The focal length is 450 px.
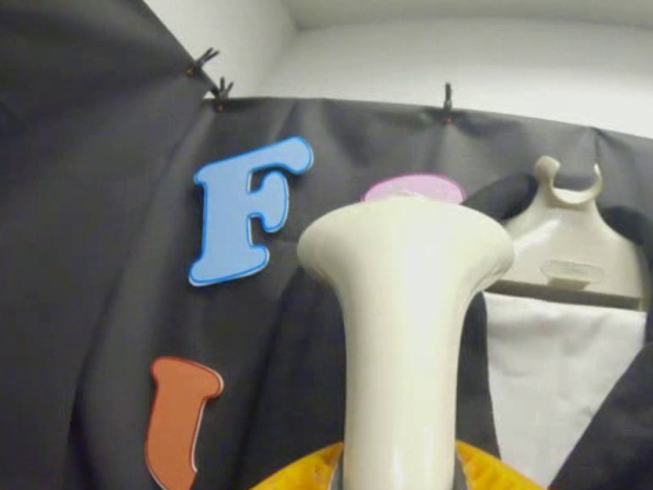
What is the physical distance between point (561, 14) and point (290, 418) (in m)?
2.082

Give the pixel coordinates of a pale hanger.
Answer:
(563, 242)

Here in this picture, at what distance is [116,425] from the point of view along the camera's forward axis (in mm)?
621

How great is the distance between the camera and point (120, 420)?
62.8 centimetres

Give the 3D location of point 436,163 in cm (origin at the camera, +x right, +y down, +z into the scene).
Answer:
(21.0, -18.4, 83.6)

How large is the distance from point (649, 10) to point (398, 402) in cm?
214.0

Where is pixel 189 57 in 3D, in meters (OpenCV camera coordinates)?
(-0.325, -0.480, 0.886)

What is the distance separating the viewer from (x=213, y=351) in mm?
696

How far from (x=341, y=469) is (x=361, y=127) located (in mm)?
863

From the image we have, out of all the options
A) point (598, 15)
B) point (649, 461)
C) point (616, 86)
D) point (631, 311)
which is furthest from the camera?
point (598, 15)

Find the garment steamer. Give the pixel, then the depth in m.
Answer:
(399, 410), 0.115 m

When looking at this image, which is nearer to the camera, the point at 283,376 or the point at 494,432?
the point at 494,432

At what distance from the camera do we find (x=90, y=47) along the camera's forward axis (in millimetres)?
611

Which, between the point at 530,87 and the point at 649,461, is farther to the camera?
the point at 530,87

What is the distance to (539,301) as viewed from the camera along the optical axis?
253mm

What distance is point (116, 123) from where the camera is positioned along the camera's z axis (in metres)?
0.714

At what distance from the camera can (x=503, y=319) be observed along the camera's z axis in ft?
0.822

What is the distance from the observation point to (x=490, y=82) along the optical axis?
1.432 meters

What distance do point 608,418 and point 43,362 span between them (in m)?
0.711
